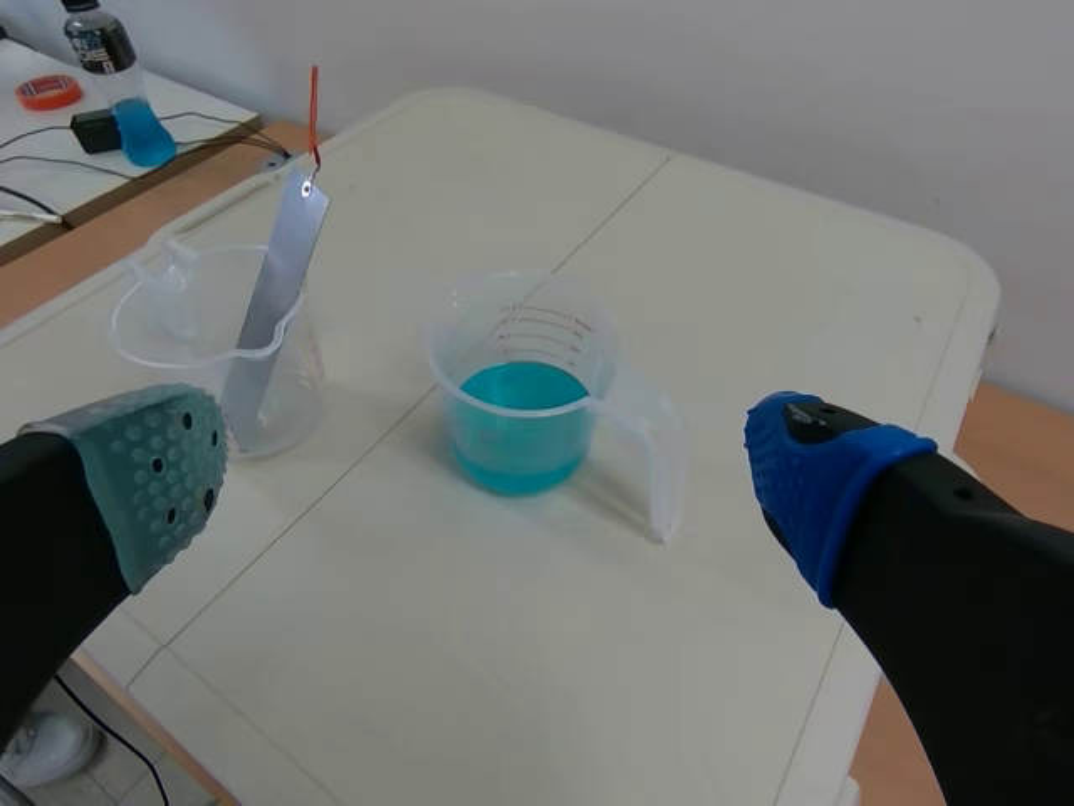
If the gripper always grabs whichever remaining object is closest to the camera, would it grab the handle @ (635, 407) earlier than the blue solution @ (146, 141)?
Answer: yes
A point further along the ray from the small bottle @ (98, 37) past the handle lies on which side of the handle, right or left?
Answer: right
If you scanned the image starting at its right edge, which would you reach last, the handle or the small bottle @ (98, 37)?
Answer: the small bottle
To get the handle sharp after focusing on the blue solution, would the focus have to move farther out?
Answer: no
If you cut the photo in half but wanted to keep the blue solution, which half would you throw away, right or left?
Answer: right
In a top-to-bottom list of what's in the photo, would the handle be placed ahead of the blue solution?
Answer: no
